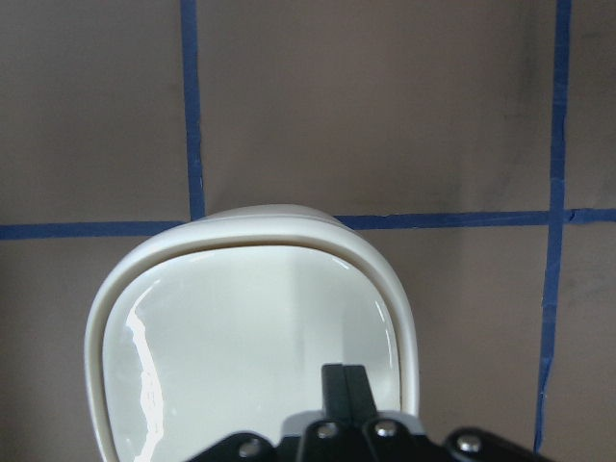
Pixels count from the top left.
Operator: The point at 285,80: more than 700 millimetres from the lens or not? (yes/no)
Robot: no
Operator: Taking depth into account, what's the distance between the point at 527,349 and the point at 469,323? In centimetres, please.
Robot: about 4.7 centimetres
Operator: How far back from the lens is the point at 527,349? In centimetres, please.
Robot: about 31.4 centimetres
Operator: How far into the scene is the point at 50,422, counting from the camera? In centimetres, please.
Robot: about 31.7 centimetres
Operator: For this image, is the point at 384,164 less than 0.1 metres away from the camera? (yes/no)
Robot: no
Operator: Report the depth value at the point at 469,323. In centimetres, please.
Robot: about 31.1 centimetres
